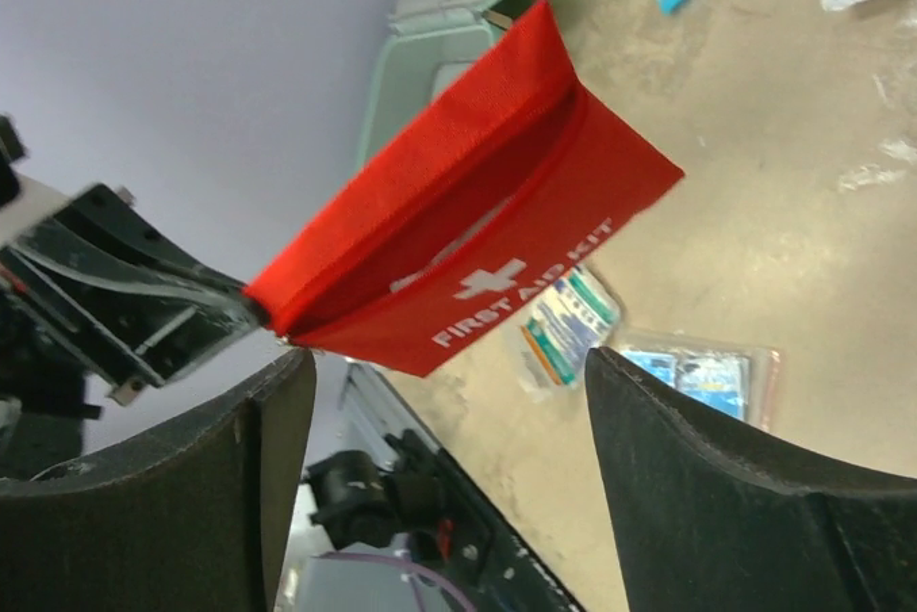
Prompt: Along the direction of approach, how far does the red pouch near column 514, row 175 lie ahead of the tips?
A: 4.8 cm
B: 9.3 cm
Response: B: 9.3 cm

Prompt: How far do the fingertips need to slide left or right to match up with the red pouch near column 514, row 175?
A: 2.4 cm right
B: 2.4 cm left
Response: A: 2.4 cm right

